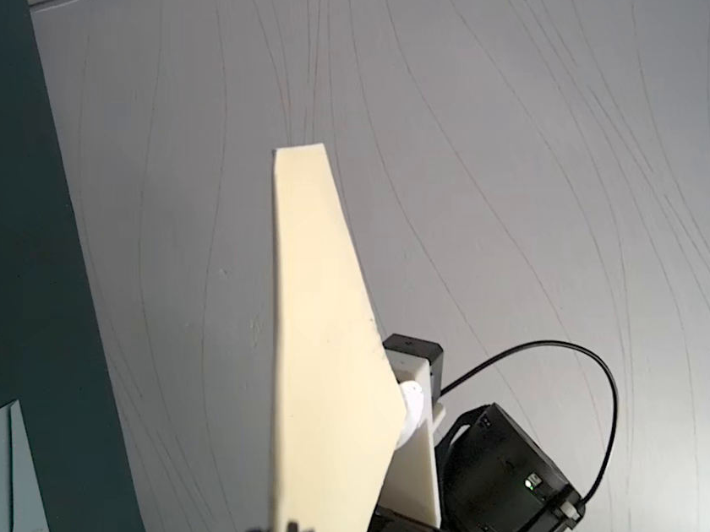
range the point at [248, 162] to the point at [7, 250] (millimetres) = 311
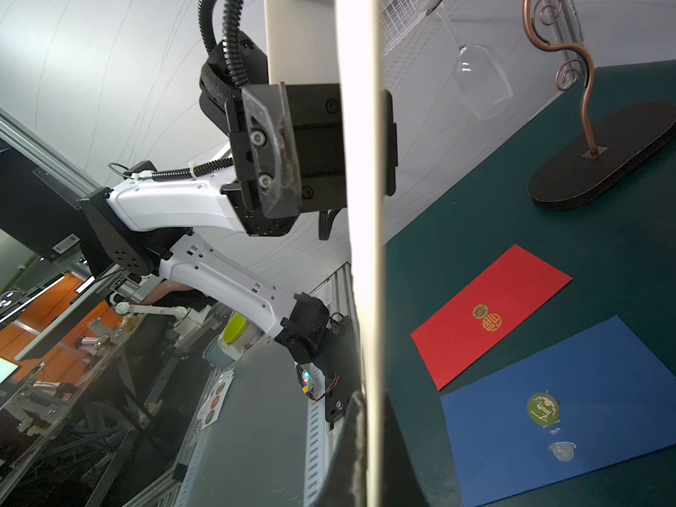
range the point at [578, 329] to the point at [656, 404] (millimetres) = 87
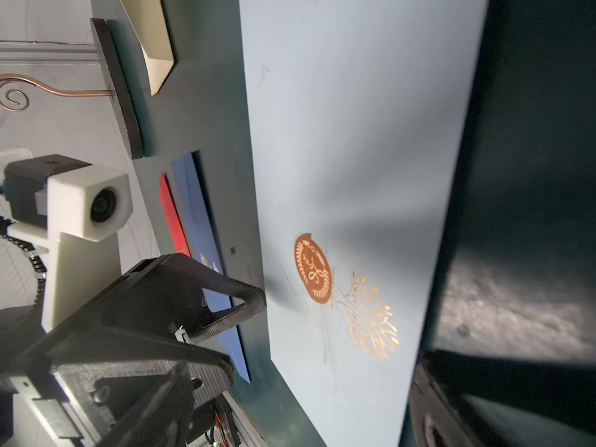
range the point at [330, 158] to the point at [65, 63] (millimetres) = 875
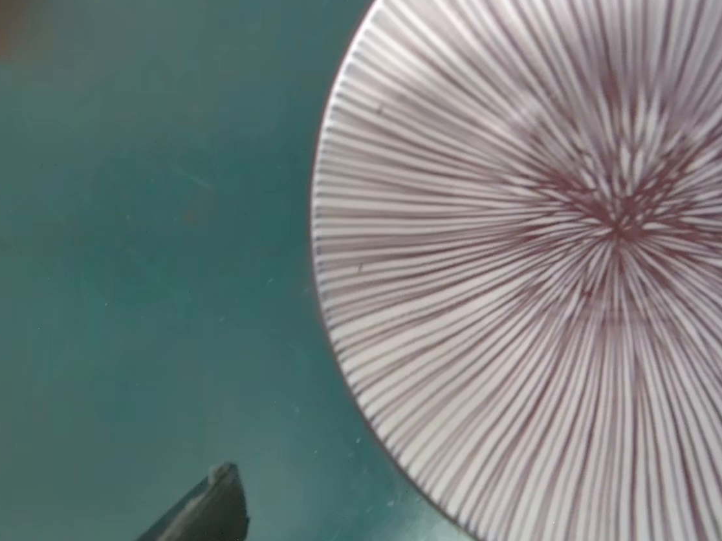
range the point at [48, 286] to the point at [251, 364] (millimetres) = 145
